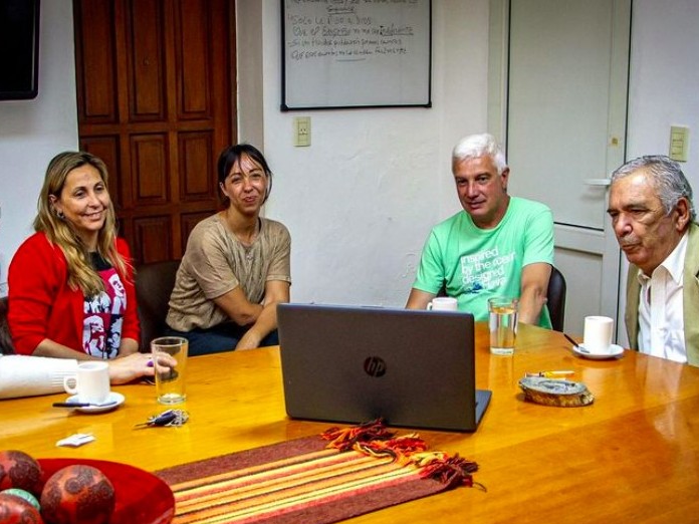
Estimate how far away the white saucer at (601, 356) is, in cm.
240.4
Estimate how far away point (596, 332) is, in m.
2.402
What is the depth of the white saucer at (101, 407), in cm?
207.0
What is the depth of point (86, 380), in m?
2.070
